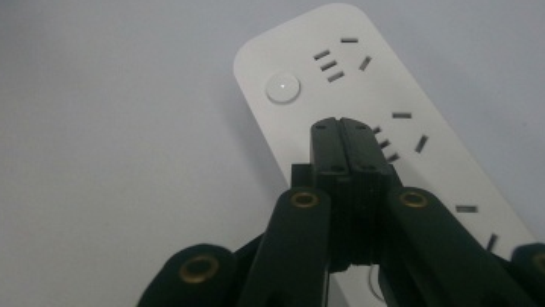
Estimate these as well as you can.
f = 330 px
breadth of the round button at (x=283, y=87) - 1.4 cm
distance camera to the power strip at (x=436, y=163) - 12.2 cm
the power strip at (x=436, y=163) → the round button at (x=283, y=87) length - 6.7 cm
